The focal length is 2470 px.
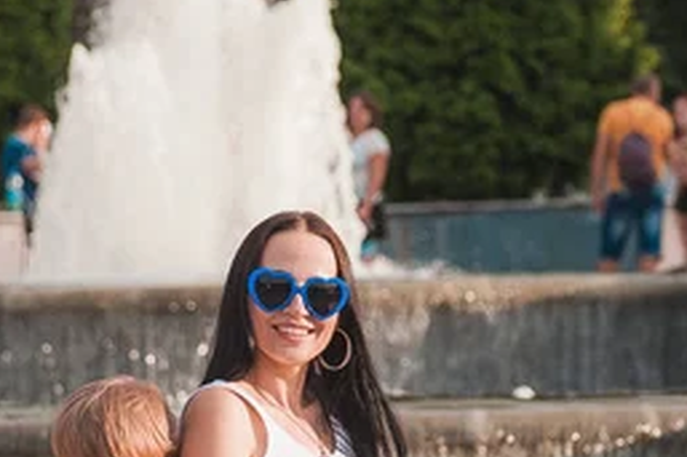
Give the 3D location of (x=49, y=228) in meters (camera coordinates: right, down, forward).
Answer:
(-2.03, 0.00, 17.05)

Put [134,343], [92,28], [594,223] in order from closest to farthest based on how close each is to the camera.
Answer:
[134,343] → [594,223] → [92,28]

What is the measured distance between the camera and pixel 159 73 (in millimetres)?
18005

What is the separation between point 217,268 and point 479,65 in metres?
5.68

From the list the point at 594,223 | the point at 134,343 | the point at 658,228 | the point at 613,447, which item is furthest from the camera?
the point at 594,223

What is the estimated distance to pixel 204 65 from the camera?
62.4ft

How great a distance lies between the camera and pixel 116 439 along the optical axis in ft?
13.8

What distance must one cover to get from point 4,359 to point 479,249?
31.9ft

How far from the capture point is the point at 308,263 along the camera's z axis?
4371 millimetres

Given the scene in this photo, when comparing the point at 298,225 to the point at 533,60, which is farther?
the point at 533,60

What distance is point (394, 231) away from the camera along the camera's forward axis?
1988cm

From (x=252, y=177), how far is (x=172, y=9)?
3.28 m

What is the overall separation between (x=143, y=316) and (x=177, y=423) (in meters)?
5.88

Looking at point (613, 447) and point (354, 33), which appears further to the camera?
point (354, 33)

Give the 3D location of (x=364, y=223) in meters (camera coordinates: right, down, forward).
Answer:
(0.14, -0.03, 16.11)

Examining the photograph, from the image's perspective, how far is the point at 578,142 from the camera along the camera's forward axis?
2117 cm

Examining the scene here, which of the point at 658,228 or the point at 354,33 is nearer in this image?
the point at 658,228

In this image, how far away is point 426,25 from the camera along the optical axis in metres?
21.4

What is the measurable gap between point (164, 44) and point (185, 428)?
51.0 ft

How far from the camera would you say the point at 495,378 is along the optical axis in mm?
10527

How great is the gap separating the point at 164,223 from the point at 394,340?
6833 mm

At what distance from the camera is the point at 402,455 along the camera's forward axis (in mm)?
4546

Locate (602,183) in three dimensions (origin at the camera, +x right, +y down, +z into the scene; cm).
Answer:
(168, -29, 1595)
